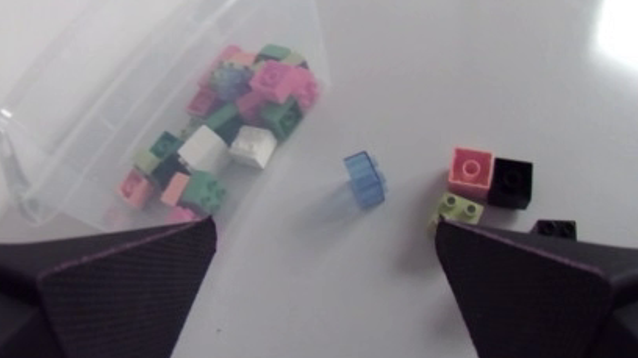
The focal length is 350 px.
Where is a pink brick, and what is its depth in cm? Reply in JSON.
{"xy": [136, 188], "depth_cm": 19.6}
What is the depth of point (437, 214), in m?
0.237
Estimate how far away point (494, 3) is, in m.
0.380
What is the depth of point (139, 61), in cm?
16.3
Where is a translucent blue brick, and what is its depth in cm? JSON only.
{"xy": [368, 186], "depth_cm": 25.7}
